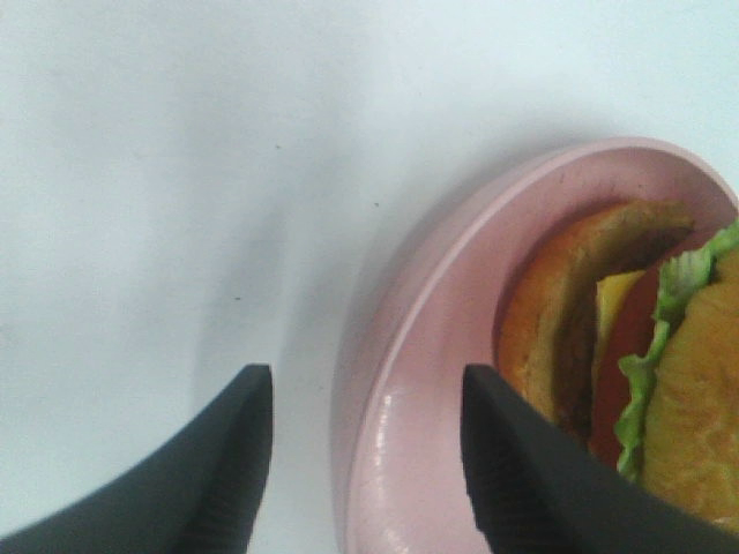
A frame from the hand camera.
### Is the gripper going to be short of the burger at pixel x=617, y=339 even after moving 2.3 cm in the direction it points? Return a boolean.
true

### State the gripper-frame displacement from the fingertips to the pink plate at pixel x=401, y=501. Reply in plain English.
1.2 cm to the right, 7.7 cm down and 5.3 cm forward, gripper frame.

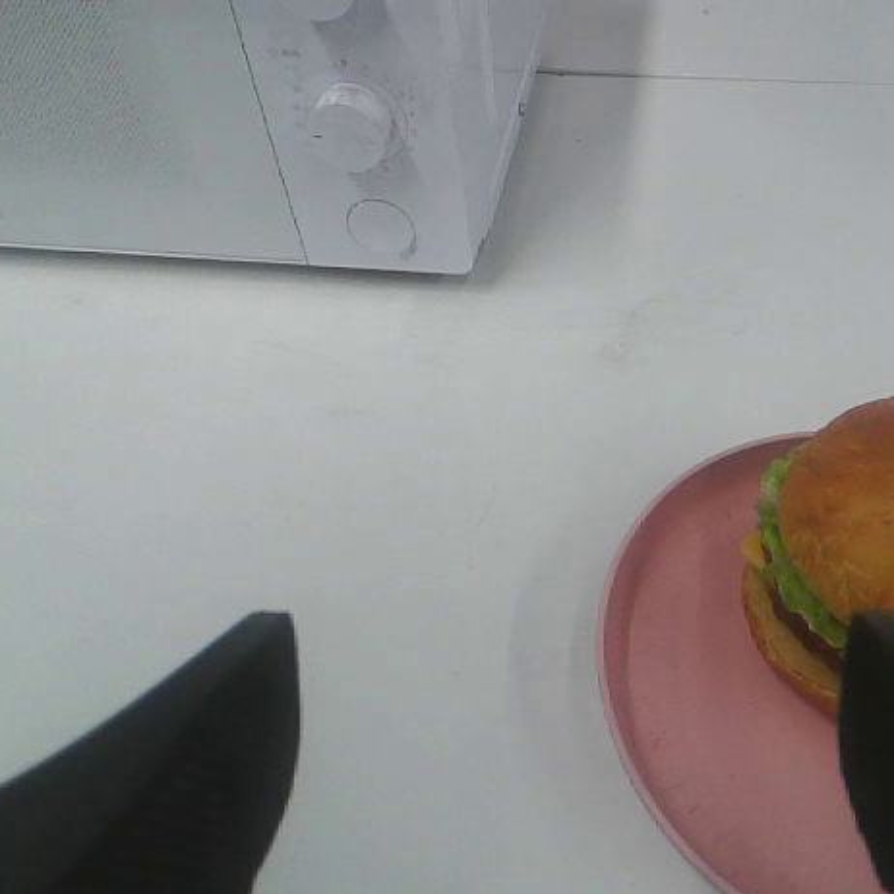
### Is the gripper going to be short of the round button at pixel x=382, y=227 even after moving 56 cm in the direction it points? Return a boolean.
false

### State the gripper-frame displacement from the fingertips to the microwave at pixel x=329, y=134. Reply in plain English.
10.6 cm to the left, 3.9 cm up and 37.1 cm forward, gripper frame.

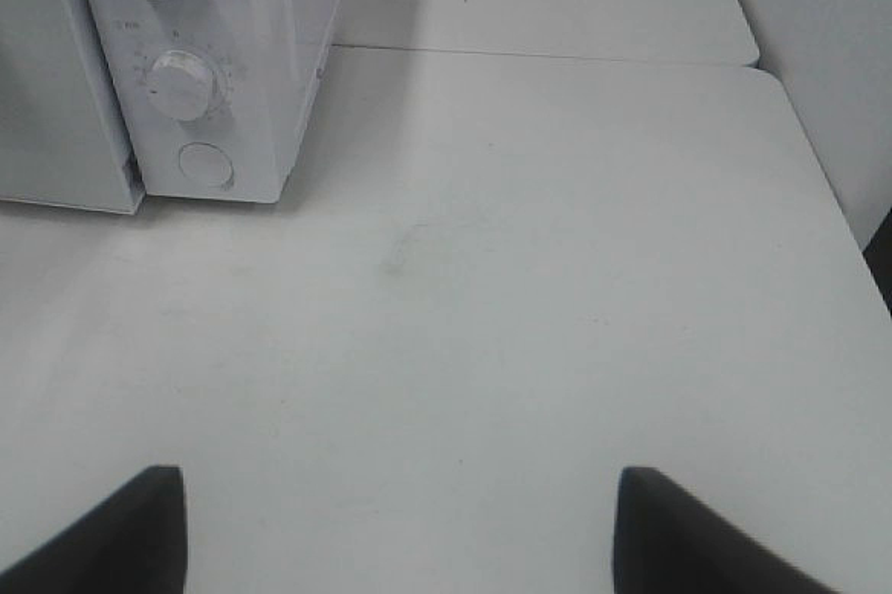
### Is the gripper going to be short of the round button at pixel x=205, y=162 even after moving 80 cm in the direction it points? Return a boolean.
false

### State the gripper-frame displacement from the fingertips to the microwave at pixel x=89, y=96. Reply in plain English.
18.6 cm to the left, 3.2 cm up and 39.5 cm forward, gripper frame.

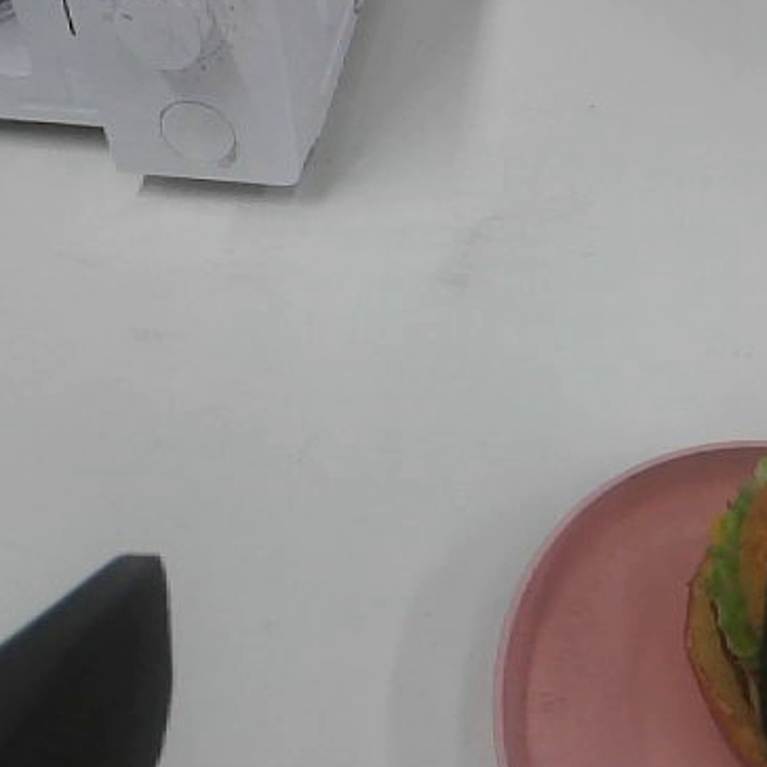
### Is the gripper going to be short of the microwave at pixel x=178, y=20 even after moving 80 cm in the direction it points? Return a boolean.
false

